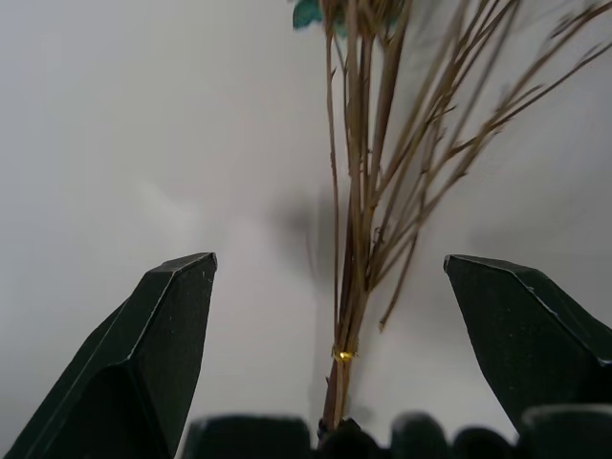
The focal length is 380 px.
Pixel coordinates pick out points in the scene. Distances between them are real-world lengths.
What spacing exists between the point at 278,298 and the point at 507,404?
84mm

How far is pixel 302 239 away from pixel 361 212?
0.031 meters

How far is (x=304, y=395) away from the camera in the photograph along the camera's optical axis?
0.480 ft

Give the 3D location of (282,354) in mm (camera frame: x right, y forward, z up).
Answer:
(-7, 145, -49)

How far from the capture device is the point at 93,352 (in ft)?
0.198

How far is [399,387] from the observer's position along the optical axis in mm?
138

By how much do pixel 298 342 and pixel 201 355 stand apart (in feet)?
0.199

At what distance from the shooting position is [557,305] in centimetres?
6.8

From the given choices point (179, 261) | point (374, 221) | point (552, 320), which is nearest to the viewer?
point (552, 320)

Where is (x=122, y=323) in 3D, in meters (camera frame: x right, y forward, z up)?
(-0.031, 0.064, -0.016)

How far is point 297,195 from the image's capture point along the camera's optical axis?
13.8 centimetres

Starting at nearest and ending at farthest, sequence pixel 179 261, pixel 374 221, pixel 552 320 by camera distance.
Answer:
pixel 552 320 → pixel 179 261 → pixel 374 221

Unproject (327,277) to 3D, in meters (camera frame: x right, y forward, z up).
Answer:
(0.010, 0.140, -0.018)

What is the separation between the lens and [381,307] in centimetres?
13.6

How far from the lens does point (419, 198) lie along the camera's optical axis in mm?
125

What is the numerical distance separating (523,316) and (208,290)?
2.86 inches

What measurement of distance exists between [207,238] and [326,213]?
1.85 inches

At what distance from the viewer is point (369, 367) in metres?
0.140

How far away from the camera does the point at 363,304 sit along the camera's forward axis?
12.8 centimetres

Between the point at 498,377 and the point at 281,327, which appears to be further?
the point at 281,327

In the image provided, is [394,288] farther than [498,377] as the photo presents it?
Yes

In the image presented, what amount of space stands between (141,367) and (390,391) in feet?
0.348

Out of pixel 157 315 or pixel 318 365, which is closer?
pixel 157 315
